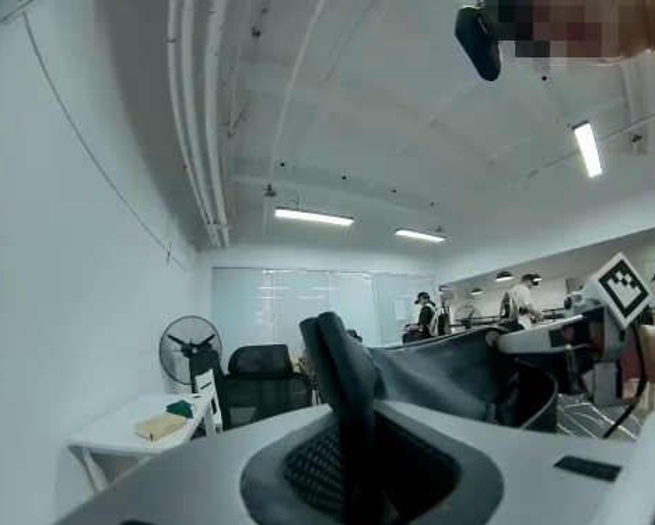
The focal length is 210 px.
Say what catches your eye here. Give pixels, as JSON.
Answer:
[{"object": "bag", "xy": [454, 373]}]

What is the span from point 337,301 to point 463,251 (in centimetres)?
366.0

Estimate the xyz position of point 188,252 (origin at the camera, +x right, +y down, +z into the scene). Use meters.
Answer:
(-2.296, -0.209, 3.285)

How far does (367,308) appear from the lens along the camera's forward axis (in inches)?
182.35

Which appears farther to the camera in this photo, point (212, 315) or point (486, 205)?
point (486, 205)

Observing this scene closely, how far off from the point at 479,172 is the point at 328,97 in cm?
314.3

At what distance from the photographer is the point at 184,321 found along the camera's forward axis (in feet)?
7.503

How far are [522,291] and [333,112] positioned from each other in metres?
3.726

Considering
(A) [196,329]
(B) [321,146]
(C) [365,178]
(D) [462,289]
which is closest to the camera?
(A) [196,329]

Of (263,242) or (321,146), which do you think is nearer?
(321,146)

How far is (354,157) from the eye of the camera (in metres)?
3.442

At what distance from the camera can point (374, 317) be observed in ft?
15.182

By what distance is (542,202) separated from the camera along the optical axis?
3.211 m

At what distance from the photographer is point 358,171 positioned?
3762mm

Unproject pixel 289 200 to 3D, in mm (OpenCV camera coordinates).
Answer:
(-747, -1185, 4081)

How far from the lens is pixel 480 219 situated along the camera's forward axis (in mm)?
4601

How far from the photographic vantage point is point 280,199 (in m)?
4.035

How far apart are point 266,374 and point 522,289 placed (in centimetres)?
349.3
